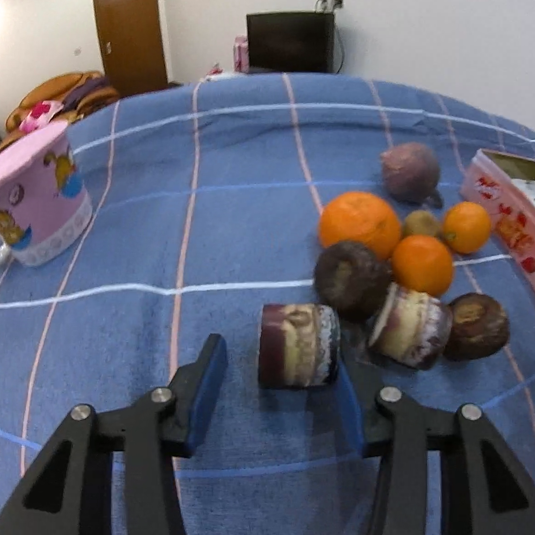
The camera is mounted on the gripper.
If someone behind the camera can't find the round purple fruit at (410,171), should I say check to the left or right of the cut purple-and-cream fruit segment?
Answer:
right
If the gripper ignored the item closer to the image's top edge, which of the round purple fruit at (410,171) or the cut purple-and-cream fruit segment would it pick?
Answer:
the cut purple-and-cream fruit segment
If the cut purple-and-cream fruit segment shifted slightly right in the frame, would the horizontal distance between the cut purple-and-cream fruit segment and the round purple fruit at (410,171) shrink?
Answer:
yes
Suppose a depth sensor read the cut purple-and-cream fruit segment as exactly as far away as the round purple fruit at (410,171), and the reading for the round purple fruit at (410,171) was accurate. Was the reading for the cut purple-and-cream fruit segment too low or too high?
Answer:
too high
